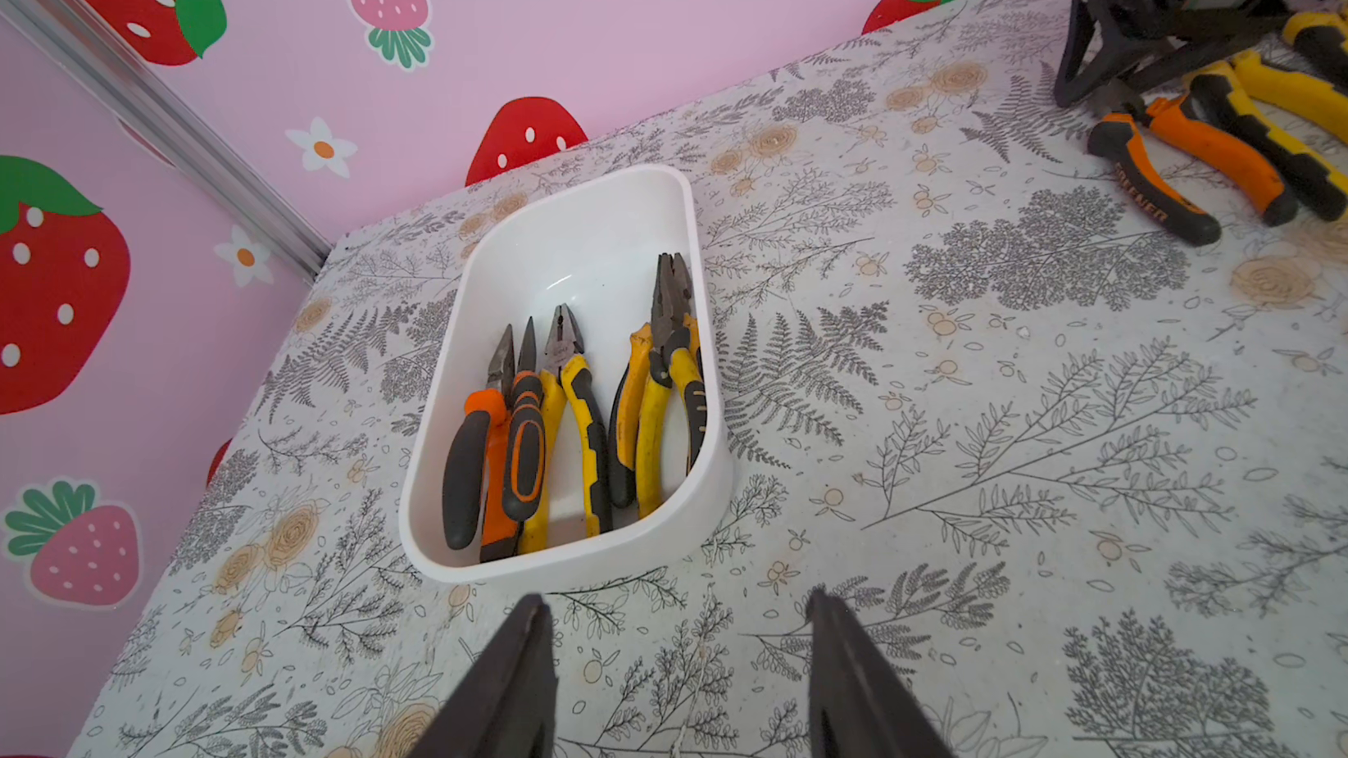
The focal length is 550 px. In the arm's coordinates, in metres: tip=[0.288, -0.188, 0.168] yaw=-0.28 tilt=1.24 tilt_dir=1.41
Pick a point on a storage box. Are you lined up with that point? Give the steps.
Storage box: pixel (584, 236)
Going straight down, the gripper lands at: (829, 739)
Error right in the picture ≈ -0.126 m
Error up in the picture ≈ 0.274 m
Picture right, in the arm's axes = (cos(yaw), sin(yaw)) = (cos(-0.28), sin(-0.28)) = (0.961, -0.276)
Picture up, in the arm's axes = (-sin(yaw), cos(yaw)) = (0.276, 0.961)
Move = error right × picture right + error up × picture up = -0.126 × (0.961, -0.276) + 0.274 × (0.276, 0.961) = (-0.045, 0.298) m
Goal = tip + move = (0.288, -0.188) + (-0.045, 0.298) = (0.243, 0.110) m
Distance to move = √((-0.045)² + 0.298²) = 0.301 m
Lined up (within 0.02 m)? 0.301 ≥ 0.02, so no
